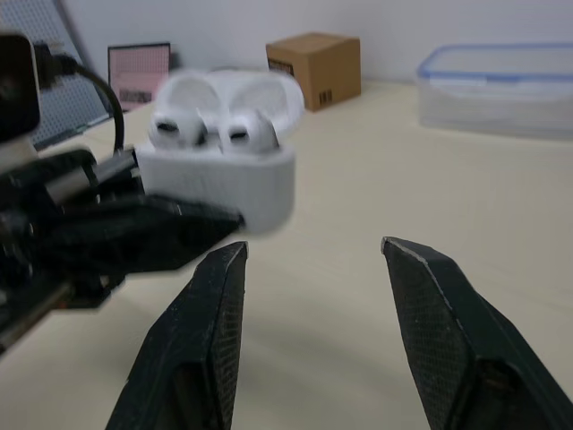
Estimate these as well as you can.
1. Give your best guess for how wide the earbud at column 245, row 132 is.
~0.8 inches
